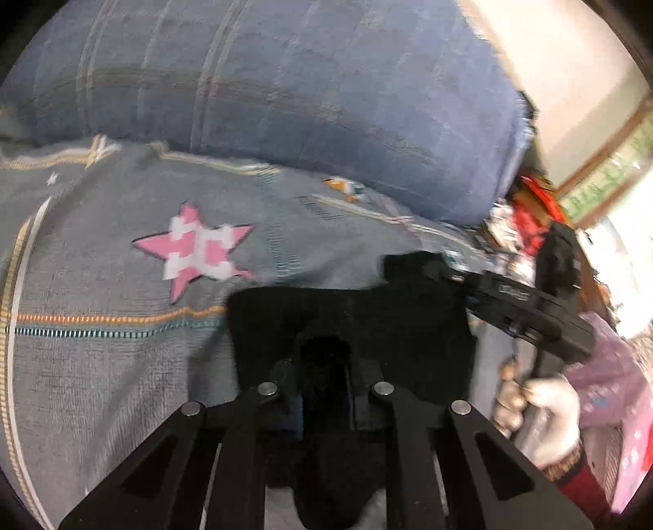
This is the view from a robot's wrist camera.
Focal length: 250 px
In this image, which is closer: the surface at (247,420) or the surface at (234,221)?
Answer: the surface at (247,420)
Give me the direct distance from the surface at (478,206) to the surface at (234,221). (Unit: millimetres) No need to be exact. Say it as you would aloud.
Answer: six hundred seventy-two millimetres
Say whether the surface at (488,297) sits closer to the lens than the surface at (214,156) does. Return a boolean.
Answer: true
Could you estimate how far the surface at (208,148) is from the camera in millimetres? No need to be exact. Say it as you would aloud.
Answer: two hundred sixty-one millimetres
Depth-wise, the surface at (478,206) or the surface at (375,241): which comes first?
Answer: the surface at (375,241)
